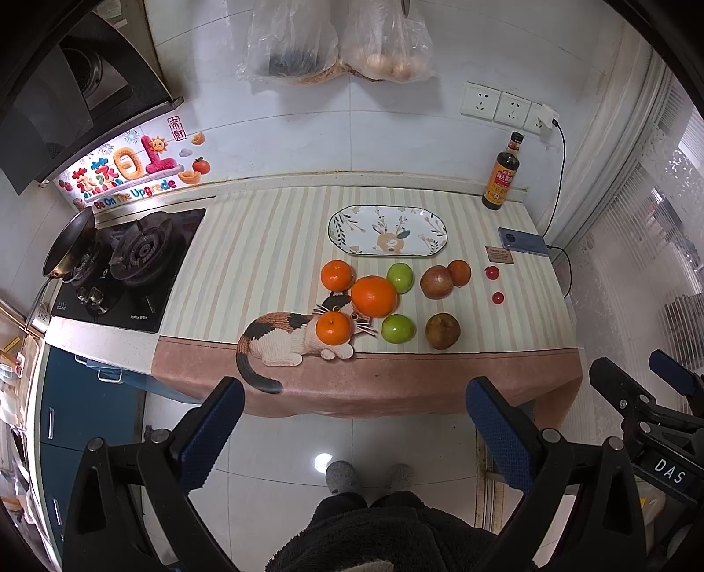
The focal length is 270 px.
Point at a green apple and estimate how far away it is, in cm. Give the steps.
Pixel: (397, 328)
Edges: (381, 329), (416, 329)
Size in the image = 416 - 381 = 35 px
Physical size ≈ 6.3 cm
Distance from the camera = focal length * physical size / size in the image = 270 * 6.3 / 35 = 48.6 cm
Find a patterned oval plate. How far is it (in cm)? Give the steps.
Pixel: (360, 229)
Edges: (328, 228), (446, 233)
Size in the image = sqrt((446 - 328)^2 + (233 - 228)^2) = 118 px
Physical size ≈ 28.0 cm
Distance from the camera = focal length * physical size / size in the image = 270 * 28.0 / 118 = 64.1 cm
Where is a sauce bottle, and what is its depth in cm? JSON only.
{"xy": [507, 163], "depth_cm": 54.7}
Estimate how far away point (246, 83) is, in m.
0.434
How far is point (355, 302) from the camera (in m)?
0.492
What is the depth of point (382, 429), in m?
1.106
